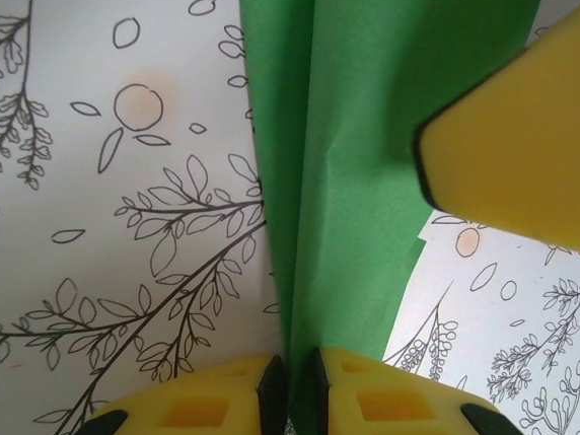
Operator: Range to pixel (x=239, y=87) (m)? Use a full sentence.
Robot: The distance between the lens and pixel (x=239, y=87) is 0.08 m.
Operator: Tell me how far into the scene the folded green paper located at (x=362, y=180) sits, measured from the camera. Use m. Use a full sentence.
Robot: Seen from the camera, the folded green paper located at (x=362, y=180) lies at a depth of 0.09 m.
Operator: Is pixel (x=83, y=151) more in the foreground than pixel (x=426, y=78)? Answer yes or no.
Robot: Yes.
Operator: From where the camera stands, is pixel (x=306, y=384) or pixel (x=15, y=73) closer? Use a full sentence.
Robot: When pixel (x=306, y=384) and pixel (x=15, y=73) are compared by distance to the camera, the closer is pixel (x=15, y=73).
Operator: How much distance separates the camera from pixel (x=69, y=327) (m)? Use a full sentence.
Robot: Looking through the camera, pixel (x=69, y=327) is about 0.08 m away.
Operator: Between the folded green paper located at (x=362, y=180) and pixel (x=15, y=73), how far is it (m)? Use a full sentence.
Robot: A straight line from pixel (x=15, y=73) to the folded green paper located at (x=362, y=180) would be 0.07 m long.
Operator: From this vantage point, how far off is pixel (x=495, y=356) (m)? Use a full sentence.
Robot: Pixel (x=495, y=356) appears at a camera distance of 0.12 m.
